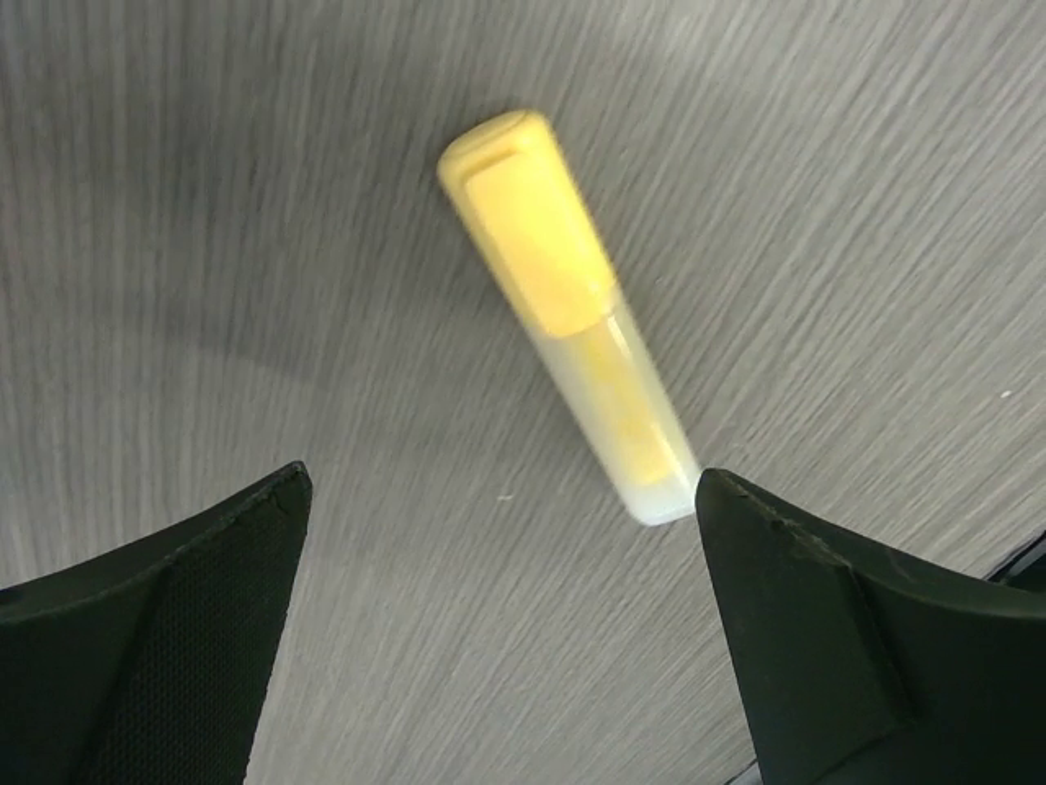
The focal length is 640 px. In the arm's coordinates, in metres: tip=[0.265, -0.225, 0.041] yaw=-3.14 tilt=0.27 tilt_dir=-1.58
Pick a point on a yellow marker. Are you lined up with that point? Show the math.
Yellow marker: pixel (510, 187)
Spot straight below the gripper: (510, 402)
Error right in the image ≈ 0.000 m
Error up in the image ≈ 0.063 m
Image right, in the arm's axes = (cos(yaw), sin(yaw)) = (cos(-3.14), sin(-3.14)) = (-1.000, -0.002)
Image up, in the arm's axes = (-sin(yaw), cos(yaw)) = (0.002, -1.000)
Move = error right × image right + error up × image up = 0.000 × (-1.000, -0.002) + 0.063 × (0.002, -1.000) = (0.000, -0.063) m
New position = tip + move = (0.265, -0.225) + (0.000, -0.063) = (0.265, -0.288) m
Distance to move = √(0.000² + (-0.063)²) = 0.063 m
Lined up (within 0.02 m)? 0.063 ≥ 0.02, so no
